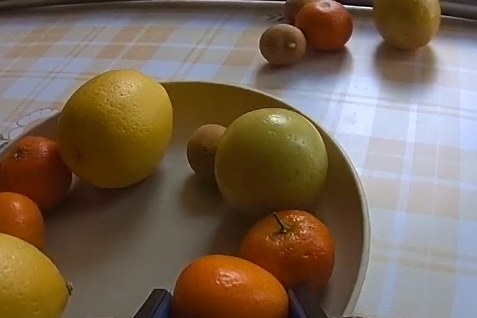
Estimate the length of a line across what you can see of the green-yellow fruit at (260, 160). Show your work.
True size ≈ 4.6 cm
Endpoints: (214, 166), (327, 153)
Size in the image = √((327 − 214)² + (166 − 153)²) = 114 px
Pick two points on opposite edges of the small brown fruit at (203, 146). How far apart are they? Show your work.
True size ≈ 2.5 cm
Endpoints: (198, 176), (208, 124)
Size in the image = √((208 − 198)² + (176 − 124)²) = 53 px
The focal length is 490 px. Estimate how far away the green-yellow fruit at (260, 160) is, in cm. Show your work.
Distance from the camera = focal length × true size / size in the image = 490 × 4.6 / 114 = 19.8 cm
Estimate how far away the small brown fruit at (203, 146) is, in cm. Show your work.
Distance from the camera = focal length × true size / size in the image = 490 × 2.5 / 53 = 23.1 cm
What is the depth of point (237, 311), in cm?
12.1
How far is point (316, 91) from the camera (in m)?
0.281
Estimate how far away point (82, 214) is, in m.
0.231
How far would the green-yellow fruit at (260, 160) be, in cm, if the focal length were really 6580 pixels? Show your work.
Distance from the camera = focal length × true size / size in the image = 6580 × 4.6 / 114 = 265.5 cm
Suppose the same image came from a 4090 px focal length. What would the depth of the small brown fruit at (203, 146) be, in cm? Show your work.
Distance from the camera = focal length × true size / size in the image = 4090 × 2.5 / 53 = 192.9 cm
